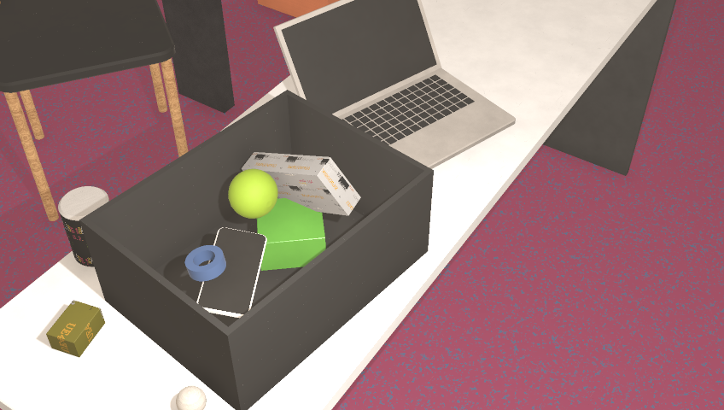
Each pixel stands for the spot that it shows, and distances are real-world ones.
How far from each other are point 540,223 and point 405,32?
892 mm

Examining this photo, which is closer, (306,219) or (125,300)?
(125,300)

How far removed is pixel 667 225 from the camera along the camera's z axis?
2.35m

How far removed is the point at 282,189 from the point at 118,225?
0.26 m

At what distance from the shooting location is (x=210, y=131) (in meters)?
2.65

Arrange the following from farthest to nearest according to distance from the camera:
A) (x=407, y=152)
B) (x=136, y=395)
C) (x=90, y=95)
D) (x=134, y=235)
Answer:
(x=90, y=95) > (x=407, y=152) > (x=134, y=235) > (x=136, y=395)

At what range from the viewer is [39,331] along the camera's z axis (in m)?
1.25

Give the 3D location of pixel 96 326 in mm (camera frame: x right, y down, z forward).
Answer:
(-382, 175, 1240)

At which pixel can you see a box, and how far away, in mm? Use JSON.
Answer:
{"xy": [307, 181], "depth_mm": 1269}

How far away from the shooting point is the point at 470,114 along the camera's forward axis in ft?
5.26

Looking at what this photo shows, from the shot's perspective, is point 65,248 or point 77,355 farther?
point 65,248

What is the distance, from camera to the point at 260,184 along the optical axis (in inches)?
50.45

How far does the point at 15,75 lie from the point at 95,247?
1.07 metres

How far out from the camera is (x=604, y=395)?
1.96 m

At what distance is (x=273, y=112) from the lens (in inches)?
54.19

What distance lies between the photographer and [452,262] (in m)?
2.25

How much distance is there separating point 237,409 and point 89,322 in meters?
0.26

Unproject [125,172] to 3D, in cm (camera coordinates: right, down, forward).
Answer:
(-68.9, -9.3, 251.3)
